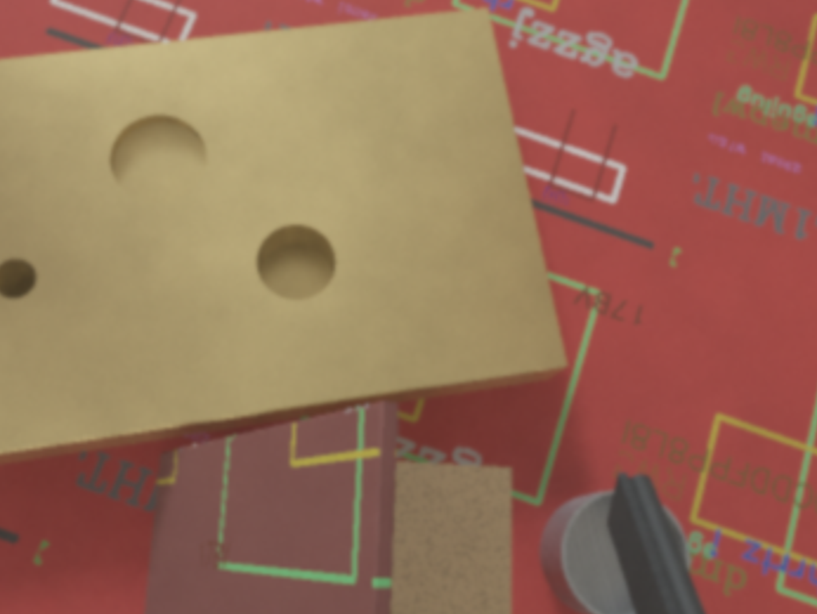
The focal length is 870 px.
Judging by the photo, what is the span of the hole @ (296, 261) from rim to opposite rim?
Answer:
2.6 centimeters
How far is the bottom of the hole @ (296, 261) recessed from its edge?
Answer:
1.9 centimeters
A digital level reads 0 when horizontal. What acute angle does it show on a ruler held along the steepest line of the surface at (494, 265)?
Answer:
0°
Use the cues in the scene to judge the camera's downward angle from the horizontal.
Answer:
73°
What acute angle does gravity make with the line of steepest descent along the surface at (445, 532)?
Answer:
90°
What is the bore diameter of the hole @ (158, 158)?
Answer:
3.2 centimeters
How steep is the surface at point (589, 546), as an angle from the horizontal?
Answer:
0°
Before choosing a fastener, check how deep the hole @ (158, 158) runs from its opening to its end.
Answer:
0.5 centimeters
